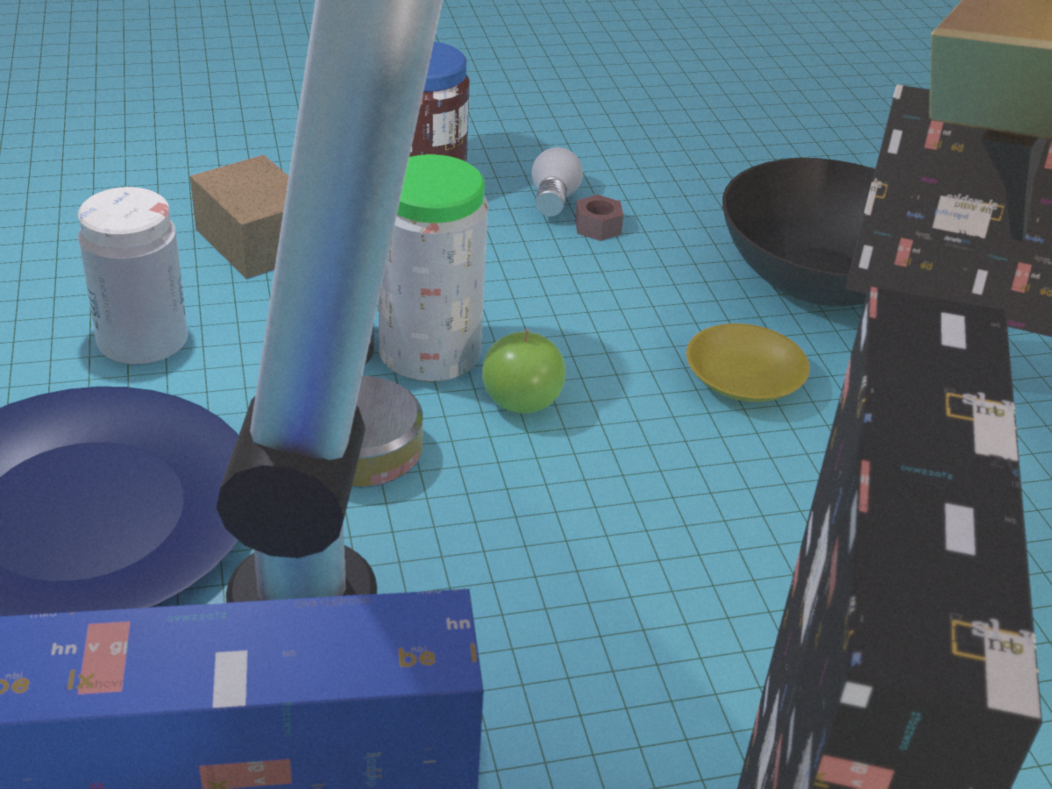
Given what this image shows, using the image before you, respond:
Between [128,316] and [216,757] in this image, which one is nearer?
[216,757]

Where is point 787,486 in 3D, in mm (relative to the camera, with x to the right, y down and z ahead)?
(180, 64, 929)

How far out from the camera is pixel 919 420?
456 mm

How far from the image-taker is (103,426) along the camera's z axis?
92.4 centimetres

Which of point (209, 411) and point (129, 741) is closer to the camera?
point (129, 741)

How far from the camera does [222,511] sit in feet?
2.299

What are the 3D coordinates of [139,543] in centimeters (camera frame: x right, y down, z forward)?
(-24.2, 9.3, 84.6)

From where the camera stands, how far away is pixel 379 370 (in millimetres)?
1004

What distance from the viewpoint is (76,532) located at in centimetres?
85.0

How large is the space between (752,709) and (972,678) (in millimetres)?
422

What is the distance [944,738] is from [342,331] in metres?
0.359

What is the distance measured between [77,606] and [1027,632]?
0.580 m

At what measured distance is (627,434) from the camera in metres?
0.963

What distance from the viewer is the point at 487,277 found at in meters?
1.108

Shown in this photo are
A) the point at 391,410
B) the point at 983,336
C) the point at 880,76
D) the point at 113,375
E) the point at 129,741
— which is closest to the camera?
the point at 983,336

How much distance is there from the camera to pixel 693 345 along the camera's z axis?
1021 mm

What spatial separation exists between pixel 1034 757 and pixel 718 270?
0.501 metres
